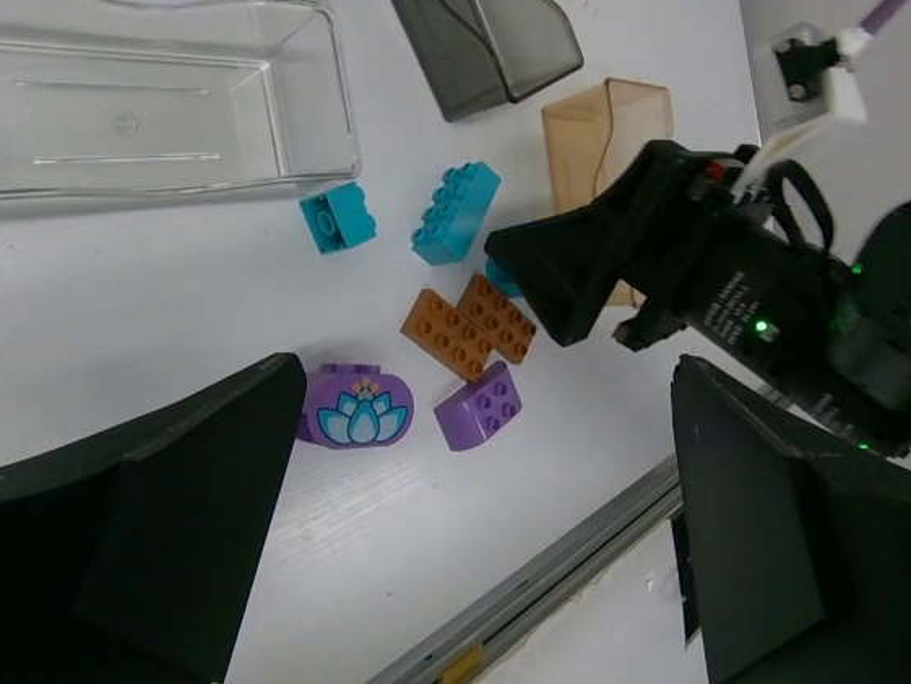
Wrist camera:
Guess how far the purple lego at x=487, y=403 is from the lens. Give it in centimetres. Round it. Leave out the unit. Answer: 40
